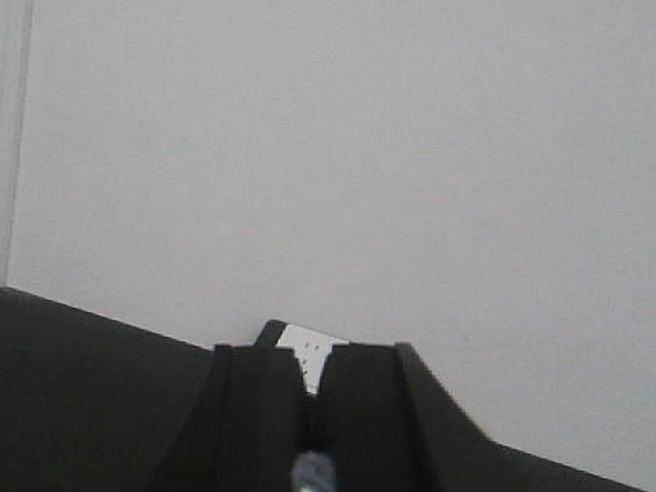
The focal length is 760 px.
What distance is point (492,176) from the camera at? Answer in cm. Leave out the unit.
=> 84.6
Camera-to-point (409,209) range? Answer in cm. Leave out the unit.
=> 88.3
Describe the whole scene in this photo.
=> A robot gripper's two dark fingers reach up from the bottom of the view. Behind them is a dark surface with a small black and white object near its edge. A plain, pale wall-like surface fills most of the background.
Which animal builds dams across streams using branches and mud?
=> The beaver
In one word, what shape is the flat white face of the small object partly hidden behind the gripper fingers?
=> Rectangular
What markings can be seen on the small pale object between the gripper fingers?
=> It has several small dark dots or marks on it.
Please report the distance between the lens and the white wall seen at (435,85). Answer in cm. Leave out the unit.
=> 84.9
